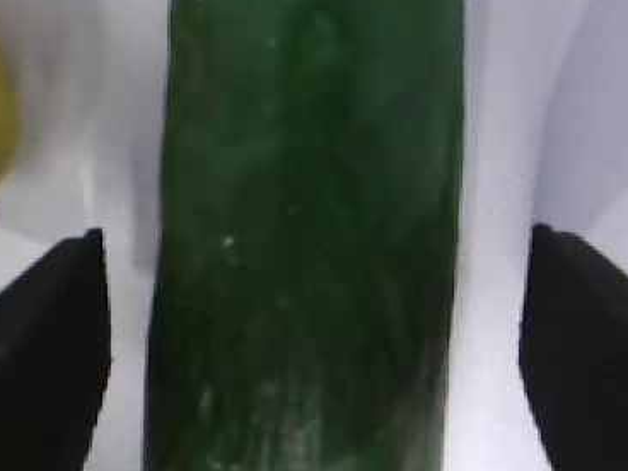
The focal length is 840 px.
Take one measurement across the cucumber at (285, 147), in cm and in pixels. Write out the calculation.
True size ≈ 3.9 cm
Edges: (165, 140), (461, 159)
Size in pixels = √((461 - 165)² + (159 - 140)²) = 297 px
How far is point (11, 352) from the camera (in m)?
0.087
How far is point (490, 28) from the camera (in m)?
0.130
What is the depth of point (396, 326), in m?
0.103
